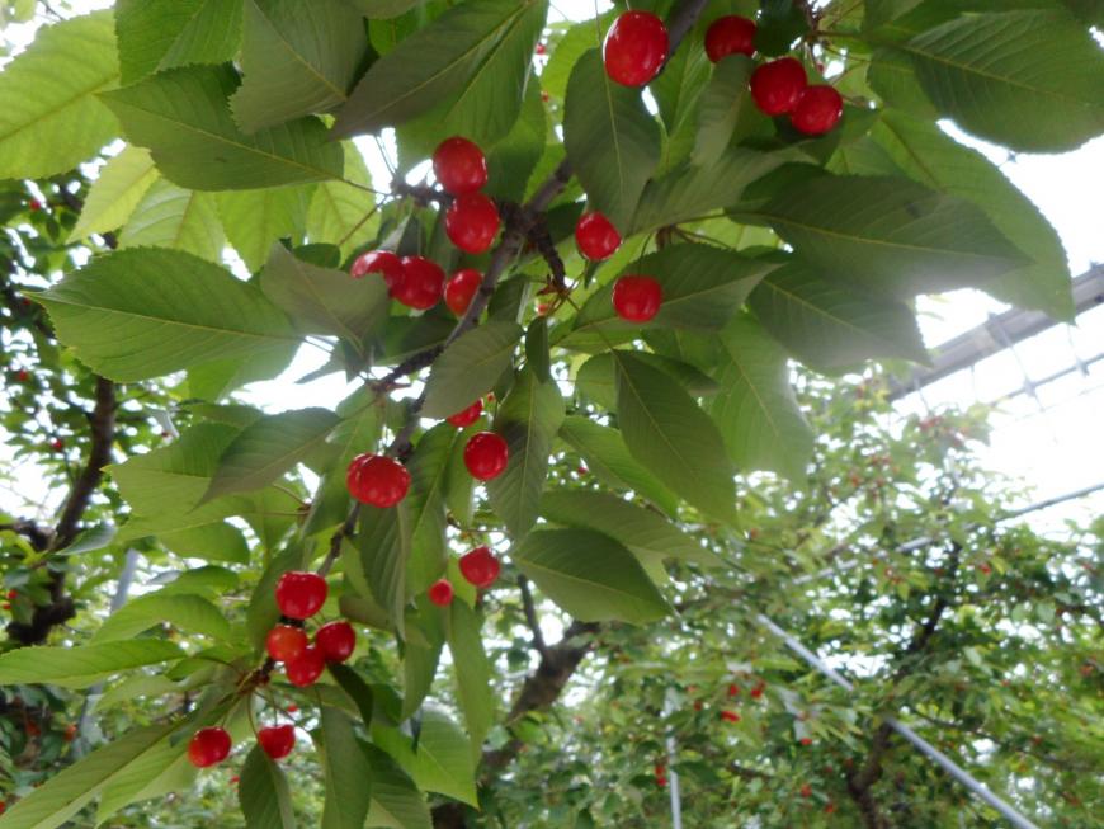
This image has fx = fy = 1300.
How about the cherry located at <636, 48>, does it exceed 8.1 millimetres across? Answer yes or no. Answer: Yes.
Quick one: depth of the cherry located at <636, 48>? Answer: 40.4 centimetres.
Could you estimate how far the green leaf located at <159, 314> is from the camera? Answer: 44.0 centimetres.
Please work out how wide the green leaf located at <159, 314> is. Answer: 4.2 centimetres.
